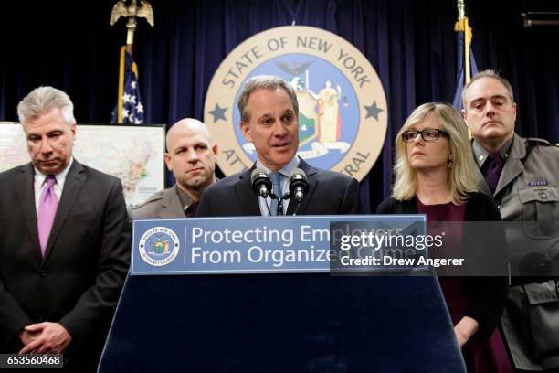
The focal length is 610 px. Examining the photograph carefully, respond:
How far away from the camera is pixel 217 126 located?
4.36 metres

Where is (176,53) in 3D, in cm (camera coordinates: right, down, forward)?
(-77, -100, 458)

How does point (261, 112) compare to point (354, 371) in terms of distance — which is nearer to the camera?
point (354, 371)

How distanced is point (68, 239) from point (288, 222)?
1.31 meters

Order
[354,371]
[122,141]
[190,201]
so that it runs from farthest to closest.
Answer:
[122,141] > [190,201] > [354,371]

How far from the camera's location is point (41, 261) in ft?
7.45

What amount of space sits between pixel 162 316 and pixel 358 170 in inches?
126

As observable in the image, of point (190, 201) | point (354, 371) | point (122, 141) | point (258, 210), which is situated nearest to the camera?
point (354, 371)

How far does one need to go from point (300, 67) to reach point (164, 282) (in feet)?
10.9

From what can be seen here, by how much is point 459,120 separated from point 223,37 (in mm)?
2827

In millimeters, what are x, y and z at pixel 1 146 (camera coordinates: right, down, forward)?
(-1692, -242, 3703)

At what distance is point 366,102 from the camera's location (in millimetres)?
4383

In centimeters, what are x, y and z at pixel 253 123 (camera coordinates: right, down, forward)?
(-9, -22, 211)

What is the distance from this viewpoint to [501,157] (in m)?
2.54

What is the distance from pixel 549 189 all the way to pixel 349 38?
2.54m

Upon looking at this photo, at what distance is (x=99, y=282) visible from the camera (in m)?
2.26

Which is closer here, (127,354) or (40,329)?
(127,354)

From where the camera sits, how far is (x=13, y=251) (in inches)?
89.7

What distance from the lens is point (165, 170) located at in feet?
13.1

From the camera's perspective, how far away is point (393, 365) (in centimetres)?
116

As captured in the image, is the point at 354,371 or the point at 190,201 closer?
the point at 354,371

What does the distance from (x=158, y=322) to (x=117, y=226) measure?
121 cm

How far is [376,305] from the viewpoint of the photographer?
1.23m
